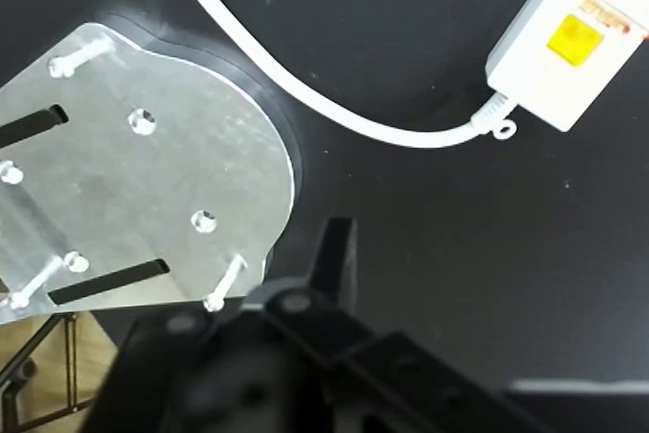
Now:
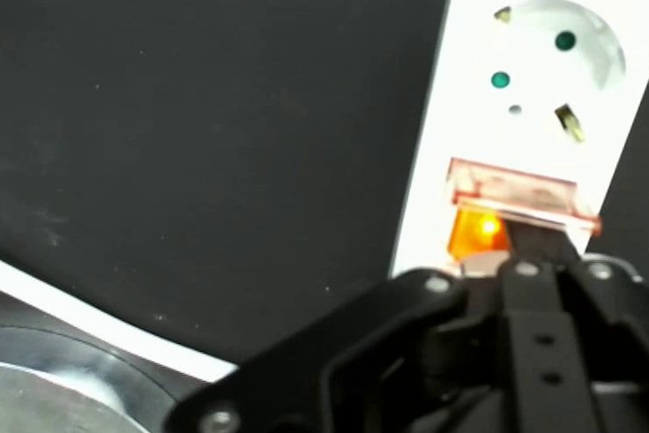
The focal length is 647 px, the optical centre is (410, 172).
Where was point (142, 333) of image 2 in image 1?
[299, 82]
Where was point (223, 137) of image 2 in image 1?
out of view
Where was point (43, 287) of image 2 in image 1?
[246, 28]
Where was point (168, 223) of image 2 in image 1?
[351, 11]
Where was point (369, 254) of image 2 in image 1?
[470, 69]
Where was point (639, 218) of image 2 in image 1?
[636, 93]
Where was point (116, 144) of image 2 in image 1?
out of view
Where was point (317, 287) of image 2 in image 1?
[426, 82]
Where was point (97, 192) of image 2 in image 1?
out of view
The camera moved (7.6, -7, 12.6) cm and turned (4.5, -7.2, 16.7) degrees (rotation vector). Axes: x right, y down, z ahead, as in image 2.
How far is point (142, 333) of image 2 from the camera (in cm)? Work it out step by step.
Same point in image 1: (299, 82)
Lens distortion: small
Corrected for the turn = (299, 82) rotated by (-4.5, 7.2, -16.7) degrees = (367, 157)
Parallax in x = 367 - 142 = 225 px
Pixels from centre = 367 - 410 = -43 px
Depth = (focal length * move right - pixels from centre * move ahead) / parallax = (647 * 7.6 - (-43) * 12.6) / 225 = (4917.2 - (-541.8)) / 225 = 5459 / 225 = 24.3 cm
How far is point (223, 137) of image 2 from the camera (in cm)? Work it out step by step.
Same point in image 1: out of view, so can't triangulate
Depth by eye ≈ 20.9 cm
